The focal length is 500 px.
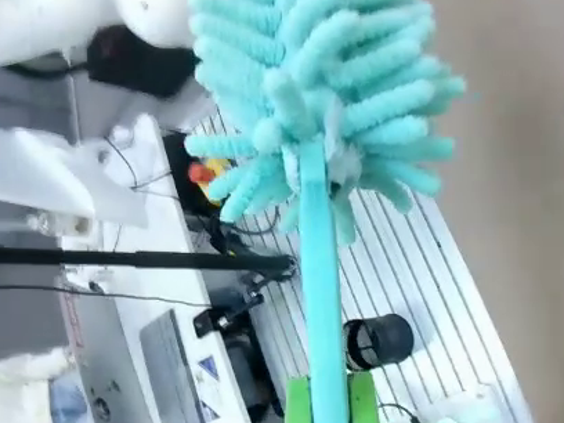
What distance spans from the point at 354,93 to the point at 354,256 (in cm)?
60.8

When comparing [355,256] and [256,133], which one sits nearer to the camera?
[256,133]

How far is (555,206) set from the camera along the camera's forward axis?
0.508 meters

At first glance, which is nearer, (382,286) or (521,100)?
(521,100)

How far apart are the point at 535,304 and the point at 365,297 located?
0.866ft

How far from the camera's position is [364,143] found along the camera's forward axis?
0.151m

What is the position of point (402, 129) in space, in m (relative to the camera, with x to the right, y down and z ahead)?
(0.036, -0.025, 0.145)

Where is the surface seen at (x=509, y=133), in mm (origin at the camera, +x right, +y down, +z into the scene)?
(270, -99, 558)

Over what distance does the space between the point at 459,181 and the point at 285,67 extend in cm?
50.9

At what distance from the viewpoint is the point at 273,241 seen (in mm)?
849

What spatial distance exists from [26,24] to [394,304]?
64.6cm

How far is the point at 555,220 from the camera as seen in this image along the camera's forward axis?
0.506 metres

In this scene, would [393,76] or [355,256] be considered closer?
[393,76]

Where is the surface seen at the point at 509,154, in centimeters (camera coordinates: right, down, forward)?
(26.9, -7.3, 55.7)

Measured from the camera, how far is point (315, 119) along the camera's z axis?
14.3 centimetres

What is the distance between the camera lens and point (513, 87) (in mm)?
557

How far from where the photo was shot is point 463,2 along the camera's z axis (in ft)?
2.027

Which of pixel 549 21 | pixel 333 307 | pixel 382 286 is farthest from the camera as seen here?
pixel 382 286

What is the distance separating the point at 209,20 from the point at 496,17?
547 mm

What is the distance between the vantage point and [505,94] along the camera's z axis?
1.852ft

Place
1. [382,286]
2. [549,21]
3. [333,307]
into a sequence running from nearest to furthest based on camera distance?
[333,307], [549,21], [382,286]

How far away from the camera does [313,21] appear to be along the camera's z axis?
14.6 centimetres

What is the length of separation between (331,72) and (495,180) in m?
0.486
